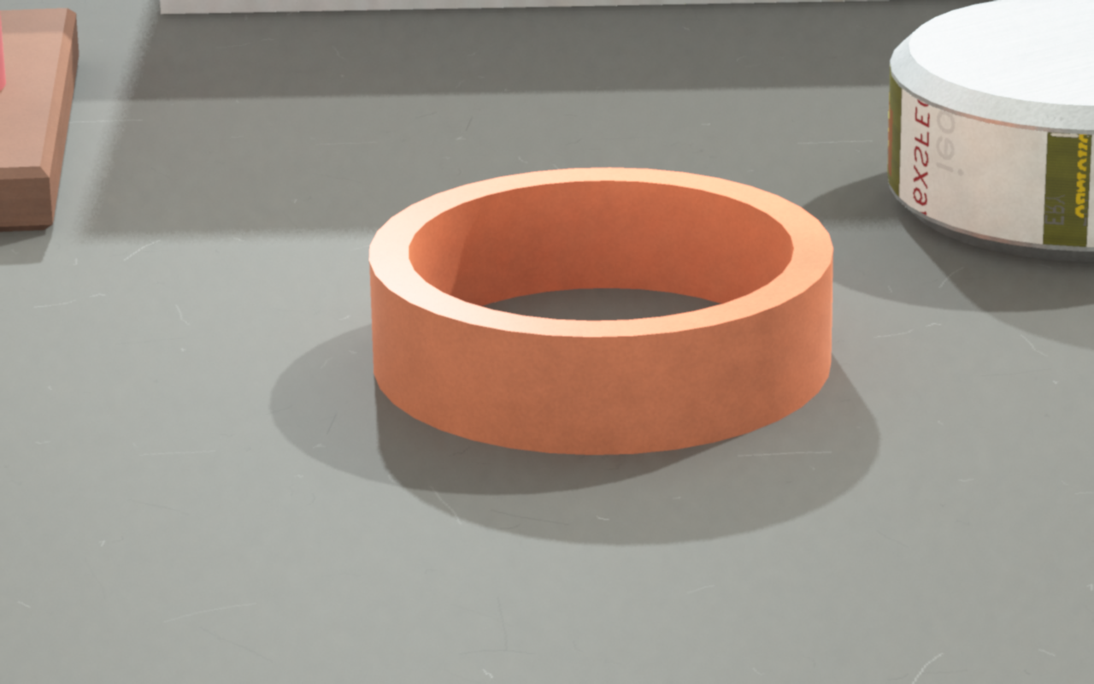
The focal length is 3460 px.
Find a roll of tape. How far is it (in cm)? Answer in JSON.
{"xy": [602, 362], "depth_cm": 64.2}
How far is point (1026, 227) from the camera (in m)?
0.729
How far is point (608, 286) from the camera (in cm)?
72.6
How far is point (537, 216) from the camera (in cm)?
71.7
